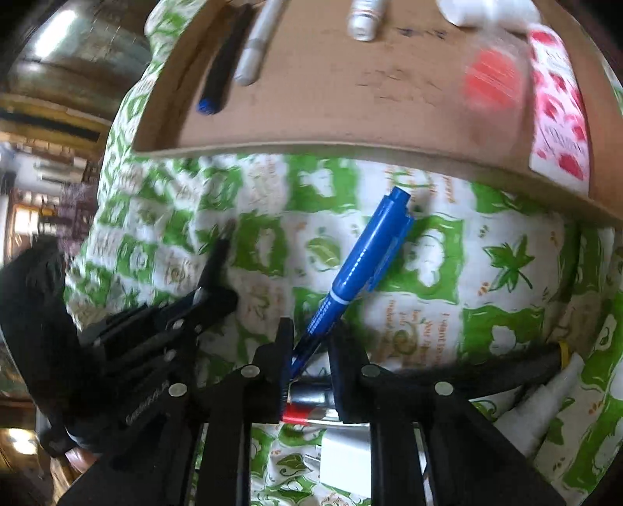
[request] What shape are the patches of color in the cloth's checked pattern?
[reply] Roughly square
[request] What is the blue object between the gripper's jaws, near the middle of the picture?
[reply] A marker or pen
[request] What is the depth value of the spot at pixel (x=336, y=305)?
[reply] 3.7 inches
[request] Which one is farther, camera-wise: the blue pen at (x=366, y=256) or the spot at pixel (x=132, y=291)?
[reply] the spot at pixel (x=132, y=291)
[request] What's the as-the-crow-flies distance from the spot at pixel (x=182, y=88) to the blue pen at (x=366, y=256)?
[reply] 8.7 inches
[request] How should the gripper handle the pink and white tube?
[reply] Hold it gently around the middle so that it doesn't get squeezed too hard.
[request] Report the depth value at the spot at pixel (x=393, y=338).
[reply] 3.8 inches
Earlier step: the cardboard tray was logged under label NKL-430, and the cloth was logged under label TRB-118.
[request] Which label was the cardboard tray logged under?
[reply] The cardboard tray was logged under label NKL-430.
